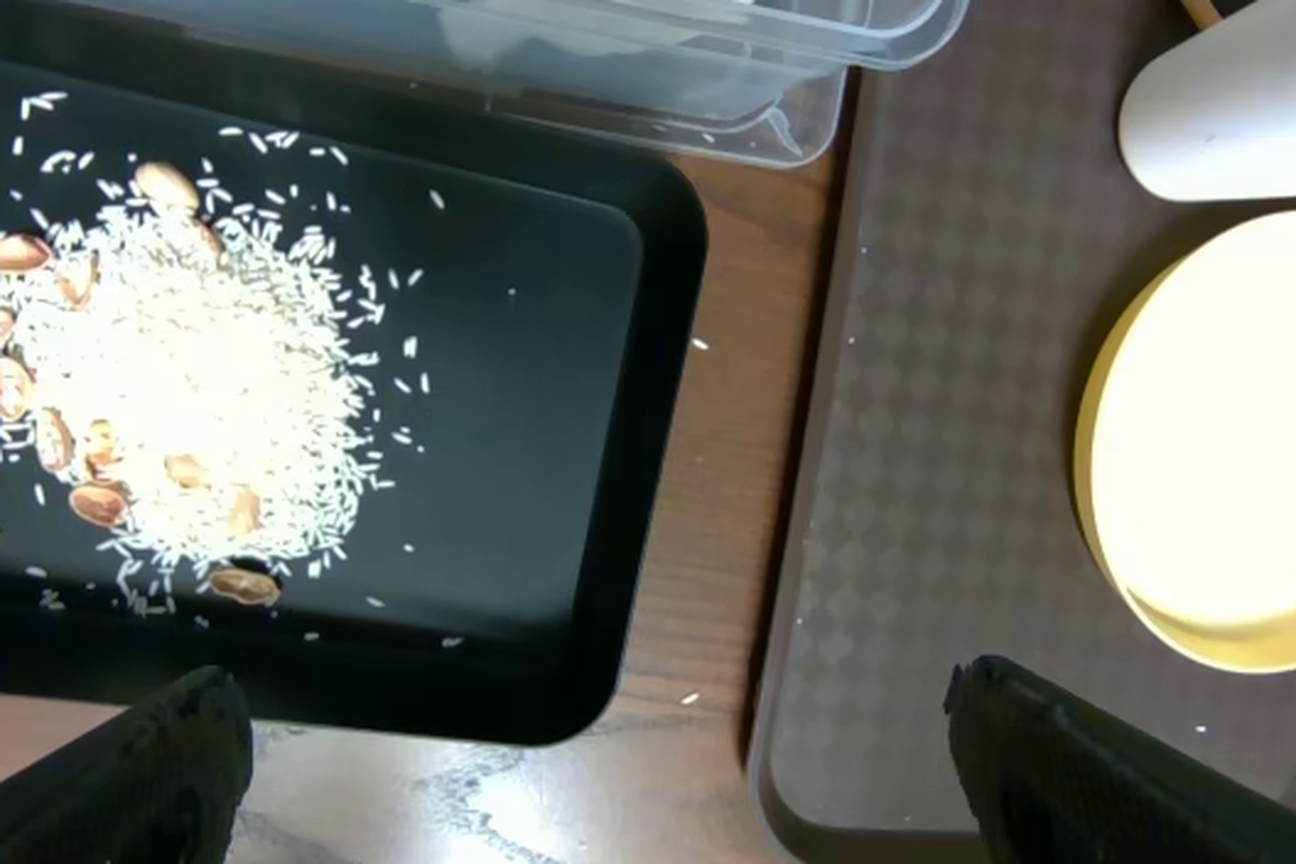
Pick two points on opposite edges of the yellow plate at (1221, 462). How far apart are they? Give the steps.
True size ≈ 17.7 cm
Edge pixels: (1223, 234), (1223, 668)
Size in pixels = 668 - 234 = 434 px
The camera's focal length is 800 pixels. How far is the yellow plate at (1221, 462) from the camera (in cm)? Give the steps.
Depth = focal length · true size / size in pixels = 800 · 17.7 / 434 = 32.6 cm
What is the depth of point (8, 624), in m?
0.250
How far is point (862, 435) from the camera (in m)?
0.302
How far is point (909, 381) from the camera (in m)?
0.303
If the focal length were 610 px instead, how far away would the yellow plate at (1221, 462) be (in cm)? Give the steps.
Depth = focal length · true size / size in pixels = 610 · 17.7 / 434 = 24.9 cm
